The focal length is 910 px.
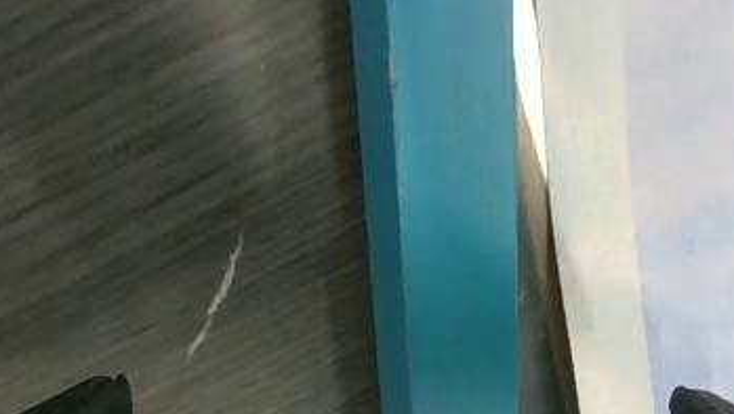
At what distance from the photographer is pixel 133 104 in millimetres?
150

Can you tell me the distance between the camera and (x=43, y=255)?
0.15 meters

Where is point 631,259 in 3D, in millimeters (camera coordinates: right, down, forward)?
(53, 11, 178)

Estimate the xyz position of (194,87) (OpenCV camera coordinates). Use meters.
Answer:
(-0.028, -0.019, 0.152)

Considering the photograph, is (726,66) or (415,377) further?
(726,66)

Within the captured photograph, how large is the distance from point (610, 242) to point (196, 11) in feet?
0.29

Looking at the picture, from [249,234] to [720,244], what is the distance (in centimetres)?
9.6

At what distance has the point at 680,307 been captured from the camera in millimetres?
186

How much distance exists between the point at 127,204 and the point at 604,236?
3.48 inches

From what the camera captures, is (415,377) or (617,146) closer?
(415,377)

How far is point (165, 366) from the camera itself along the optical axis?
0.544 ft

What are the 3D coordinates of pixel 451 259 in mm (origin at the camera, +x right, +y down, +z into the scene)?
(14, 9, 144)

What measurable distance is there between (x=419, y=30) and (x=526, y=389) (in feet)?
0.28

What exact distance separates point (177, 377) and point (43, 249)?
0.03 metres

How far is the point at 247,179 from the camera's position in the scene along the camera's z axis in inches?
6.27

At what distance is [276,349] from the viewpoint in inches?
6.73

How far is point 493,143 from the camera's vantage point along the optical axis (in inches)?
5.54

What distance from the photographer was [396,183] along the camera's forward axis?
138 mm

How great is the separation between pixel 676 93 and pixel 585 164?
0.86 inches

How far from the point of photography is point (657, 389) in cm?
18.6
